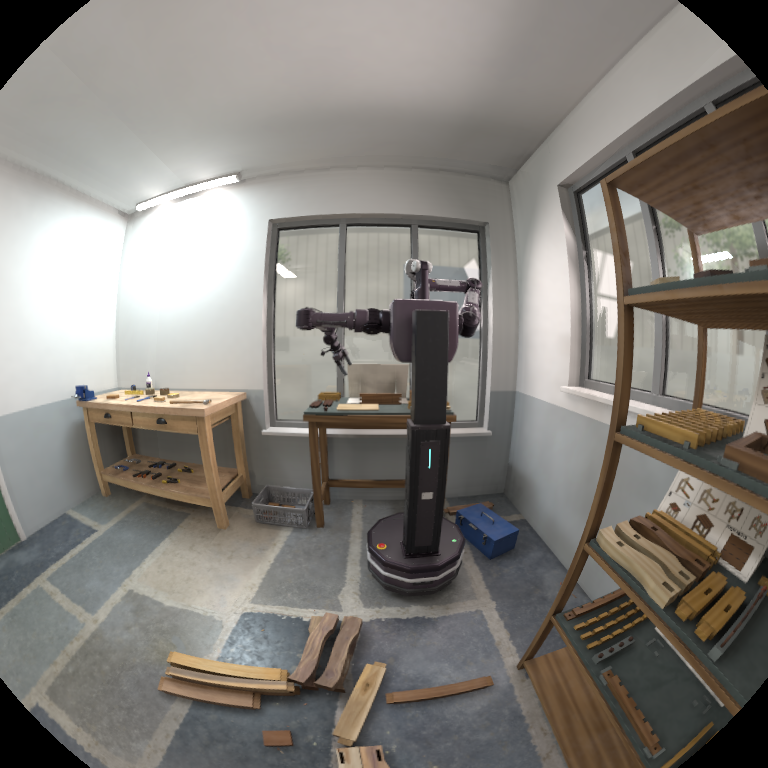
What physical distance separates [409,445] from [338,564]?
923 mm

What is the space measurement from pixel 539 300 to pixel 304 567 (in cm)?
225.0

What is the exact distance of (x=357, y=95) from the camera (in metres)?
1.06

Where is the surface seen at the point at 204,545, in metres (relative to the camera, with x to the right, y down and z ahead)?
(-1.155, 1.039, 1.424)

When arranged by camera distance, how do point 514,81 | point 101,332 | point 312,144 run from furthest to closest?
point 101,332
point 312,144
point 514,81

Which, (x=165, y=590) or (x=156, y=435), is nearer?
(x=165, y=590)

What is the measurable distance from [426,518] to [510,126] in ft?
7.59

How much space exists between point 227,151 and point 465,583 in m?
3.18

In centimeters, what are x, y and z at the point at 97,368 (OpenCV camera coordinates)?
(-263.9, -14.3, 175.3)

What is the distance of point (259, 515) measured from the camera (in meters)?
1.77

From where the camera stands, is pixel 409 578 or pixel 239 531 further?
pixel 239 531

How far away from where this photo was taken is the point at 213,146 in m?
1.31

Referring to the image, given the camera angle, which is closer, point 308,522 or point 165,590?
point 165,590

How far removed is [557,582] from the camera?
1.14 m

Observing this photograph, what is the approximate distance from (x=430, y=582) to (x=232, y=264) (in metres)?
2.50

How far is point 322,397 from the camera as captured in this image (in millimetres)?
2009

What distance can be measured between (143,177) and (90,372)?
1.75 metres

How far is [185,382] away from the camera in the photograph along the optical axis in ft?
6.78

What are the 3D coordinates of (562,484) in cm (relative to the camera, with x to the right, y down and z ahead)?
(106.8, 60.1, 144.5)

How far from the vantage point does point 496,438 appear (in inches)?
86.66

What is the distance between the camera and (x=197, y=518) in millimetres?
1697

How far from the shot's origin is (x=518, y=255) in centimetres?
197.6

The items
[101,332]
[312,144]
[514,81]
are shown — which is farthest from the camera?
[101,332]
